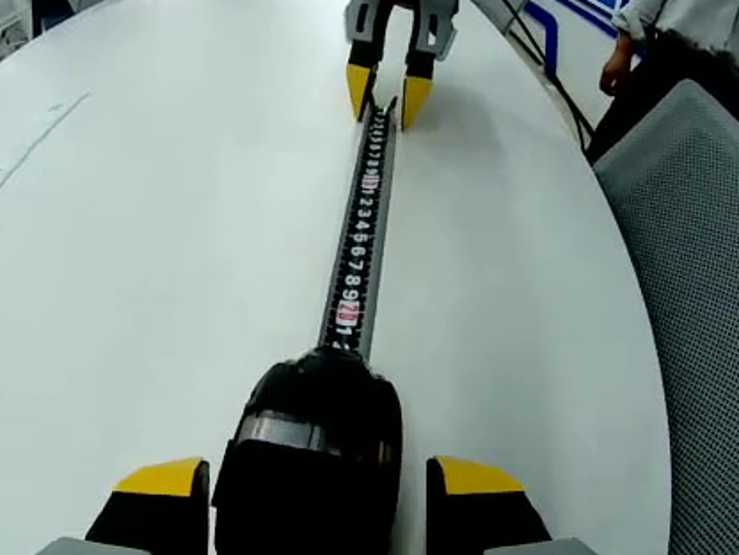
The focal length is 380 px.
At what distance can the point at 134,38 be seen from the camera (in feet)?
1.48

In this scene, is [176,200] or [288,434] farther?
[176,200]

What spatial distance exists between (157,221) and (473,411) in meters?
0.22

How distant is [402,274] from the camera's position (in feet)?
0.72

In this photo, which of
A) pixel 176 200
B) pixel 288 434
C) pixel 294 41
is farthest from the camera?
pixel 294 41

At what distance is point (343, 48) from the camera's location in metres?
0.43

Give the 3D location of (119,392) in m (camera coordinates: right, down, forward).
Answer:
(-0.124, 0.058, 0.152)

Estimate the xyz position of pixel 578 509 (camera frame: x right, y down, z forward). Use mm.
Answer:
(116, 121, 150)

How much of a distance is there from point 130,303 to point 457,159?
263 millimetres

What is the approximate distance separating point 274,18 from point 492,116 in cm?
41.0

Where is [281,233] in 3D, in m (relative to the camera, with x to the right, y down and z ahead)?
(-0.053, -0.027, 0.224)

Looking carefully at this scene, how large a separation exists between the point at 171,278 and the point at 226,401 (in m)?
0.08

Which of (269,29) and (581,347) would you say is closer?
(581,347)

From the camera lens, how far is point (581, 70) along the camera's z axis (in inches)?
80.55

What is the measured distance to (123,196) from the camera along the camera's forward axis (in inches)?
8.97

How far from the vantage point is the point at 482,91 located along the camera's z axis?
1.290 ft

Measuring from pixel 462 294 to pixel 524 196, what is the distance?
123 millimetres

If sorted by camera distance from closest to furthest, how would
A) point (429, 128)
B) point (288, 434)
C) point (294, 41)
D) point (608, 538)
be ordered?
point (288, 434)
point (608, 538)
point (429, 128)
point (294, 41)

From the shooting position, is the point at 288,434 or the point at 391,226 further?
the point at 391,226

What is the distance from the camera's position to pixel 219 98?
31.7 cm

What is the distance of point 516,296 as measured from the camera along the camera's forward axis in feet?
0.73

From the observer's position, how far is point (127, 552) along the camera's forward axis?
0.05 metres

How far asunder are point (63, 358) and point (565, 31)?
3.18 m
